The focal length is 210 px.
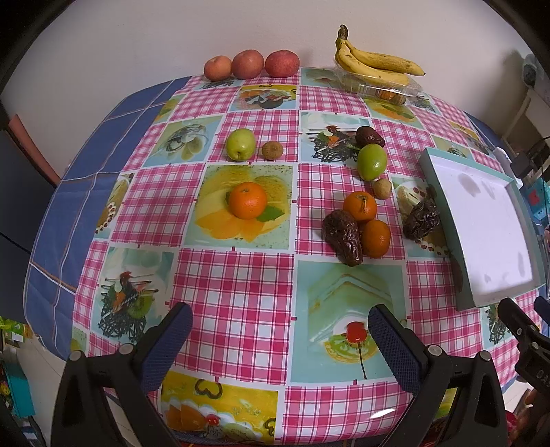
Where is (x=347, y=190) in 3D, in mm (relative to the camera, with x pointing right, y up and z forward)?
(80, 60, 232)

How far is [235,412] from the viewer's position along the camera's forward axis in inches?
5.41

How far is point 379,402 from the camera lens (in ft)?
0.44

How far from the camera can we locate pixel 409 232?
0.19 meters

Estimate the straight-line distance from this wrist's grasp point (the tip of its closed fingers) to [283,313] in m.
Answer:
0.06

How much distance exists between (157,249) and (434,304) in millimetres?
310

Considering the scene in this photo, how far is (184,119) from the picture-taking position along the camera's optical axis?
12.07 inches

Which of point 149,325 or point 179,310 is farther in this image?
point 149,325

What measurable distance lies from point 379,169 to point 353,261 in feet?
0.39

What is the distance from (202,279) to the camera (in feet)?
0.64

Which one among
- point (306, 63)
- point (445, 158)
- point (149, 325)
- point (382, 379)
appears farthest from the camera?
point (306, 63)

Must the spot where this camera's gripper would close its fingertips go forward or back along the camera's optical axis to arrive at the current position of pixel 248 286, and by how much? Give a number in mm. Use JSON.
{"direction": "forward", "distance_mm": 59}

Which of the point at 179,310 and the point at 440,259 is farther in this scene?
the point at 440,259

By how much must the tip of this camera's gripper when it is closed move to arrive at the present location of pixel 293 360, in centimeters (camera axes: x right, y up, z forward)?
(1.3, -6.6, 2.9)

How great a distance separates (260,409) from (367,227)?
0.621 feet

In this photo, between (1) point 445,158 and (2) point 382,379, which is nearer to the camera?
(2) point 382,379

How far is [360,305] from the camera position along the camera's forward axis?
0.584 feet

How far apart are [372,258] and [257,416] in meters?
0.19

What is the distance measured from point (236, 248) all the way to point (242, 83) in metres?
0.39

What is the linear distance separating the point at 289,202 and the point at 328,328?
13.5 cm

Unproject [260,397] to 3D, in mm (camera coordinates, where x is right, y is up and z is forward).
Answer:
(-16, -132, 144)

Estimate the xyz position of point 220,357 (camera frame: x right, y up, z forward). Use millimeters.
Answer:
(-51, -102, 161)

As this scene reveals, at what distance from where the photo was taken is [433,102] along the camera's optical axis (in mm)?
345

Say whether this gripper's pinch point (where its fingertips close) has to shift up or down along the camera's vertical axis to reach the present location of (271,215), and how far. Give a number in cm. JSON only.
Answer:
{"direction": "up", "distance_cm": 6.3}

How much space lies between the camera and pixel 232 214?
0.22 meters

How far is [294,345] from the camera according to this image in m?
0.17

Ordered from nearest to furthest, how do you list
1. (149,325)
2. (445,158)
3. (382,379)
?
1. (382,379)
2. (149,325)
3. (445,158)
